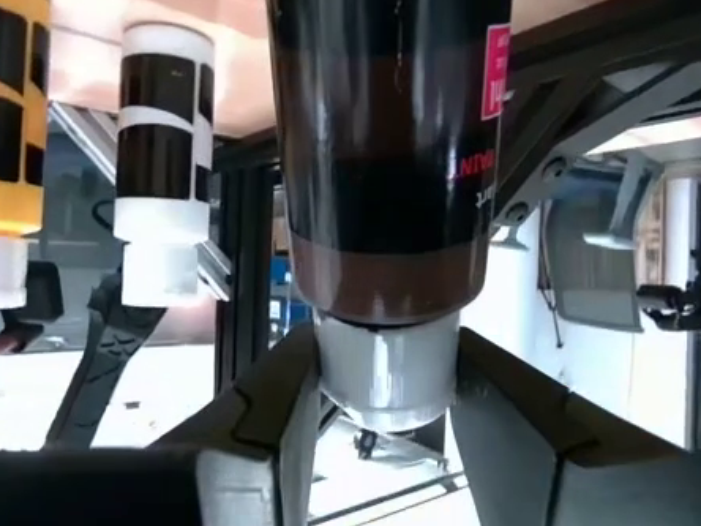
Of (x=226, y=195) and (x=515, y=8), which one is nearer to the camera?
(x=515, y=8)

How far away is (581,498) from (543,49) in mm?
157

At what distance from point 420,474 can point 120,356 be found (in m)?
3.641

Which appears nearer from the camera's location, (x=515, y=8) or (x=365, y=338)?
(x=365, y=338)

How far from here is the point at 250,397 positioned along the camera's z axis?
0.237ft

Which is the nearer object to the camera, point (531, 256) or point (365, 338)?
point (365, 338)

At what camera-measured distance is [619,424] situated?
6.6cm

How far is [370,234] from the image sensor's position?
0.254 feet

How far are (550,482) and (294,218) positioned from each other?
5.2 cm

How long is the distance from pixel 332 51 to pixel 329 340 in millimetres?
48

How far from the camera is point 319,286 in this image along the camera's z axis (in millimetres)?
85

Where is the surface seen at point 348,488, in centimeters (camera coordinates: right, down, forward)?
(-1.7, 148.5, 338.9)

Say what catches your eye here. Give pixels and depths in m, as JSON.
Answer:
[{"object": "yellow-banded bottle", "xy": [2, 114], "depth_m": 0.146}, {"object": "little bottle", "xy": [386, 177], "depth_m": 0.074}]

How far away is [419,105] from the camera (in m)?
0.069

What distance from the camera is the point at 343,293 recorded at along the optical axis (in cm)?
8.3

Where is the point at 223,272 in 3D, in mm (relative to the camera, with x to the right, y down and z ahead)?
(-81, 6, 326)

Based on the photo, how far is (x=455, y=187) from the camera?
0.249 feet

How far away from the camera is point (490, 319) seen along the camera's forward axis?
3.694 m
